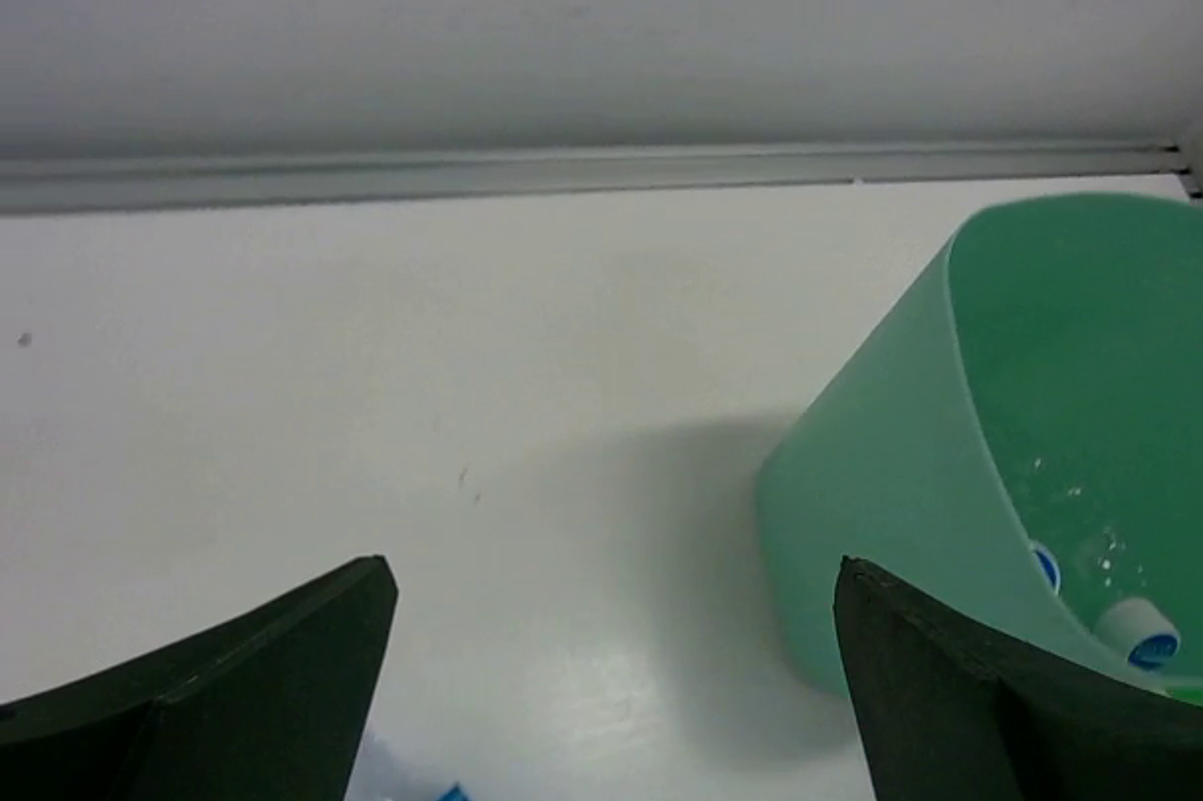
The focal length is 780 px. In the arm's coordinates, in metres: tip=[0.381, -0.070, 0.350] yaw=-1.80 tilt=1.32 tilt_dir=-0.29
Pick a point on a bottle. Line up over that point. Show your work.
Bottle: pixel (1085, 556)
Where the gripper would land: (501, 752)
Gap right in the picture ≈ 0.343 m
Gap up in the picture ≈ 0.108 m
Picture right, in the arm's axes = (cos(yaw), sin(yaw)) = (cos(-1.80), sin(-1.80)) = (-0.227, -0.974)
Picture up, in the arm's axes = (-sin(yaw), cos(yaw)) = (0.974, -0.227)
Move = gap right · picture right + gap up · picture up = 0.343 · (-0.227, -0.974) + 0.108 · (0.974, -0.227) = (0.027, -0.359) m
Goal = tip + move = (0.381, -0.070) + (0.027, -0.359) = (0.408, -0.429) m
Length of the move = √(0.027² + (-0.359)²) = 0.360 m
Lined up before moving (within 0.02 m)? 0.360 ≥ 0.02, so no
